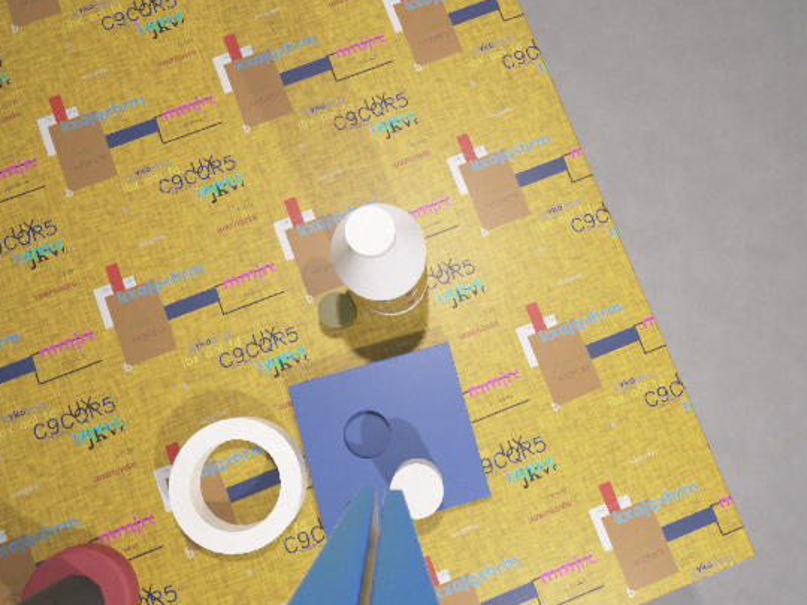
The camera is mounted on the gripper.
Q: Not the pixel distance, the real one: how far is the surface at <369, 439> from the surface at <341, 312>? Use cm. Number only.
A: 11.5
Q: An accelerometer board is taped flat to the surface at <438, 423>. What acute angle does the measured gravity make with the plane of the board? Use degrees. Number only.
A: 90
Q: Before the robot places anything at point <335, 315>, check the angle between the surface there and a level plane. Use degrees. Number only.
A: 0
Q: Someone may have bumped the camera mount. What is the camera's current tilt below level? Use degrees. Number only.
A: 83
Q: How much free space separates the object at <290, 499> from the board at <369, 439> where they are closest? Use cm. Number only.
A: 0.5
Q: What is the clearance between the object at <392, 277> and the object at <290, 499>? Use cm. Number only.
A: 13.1
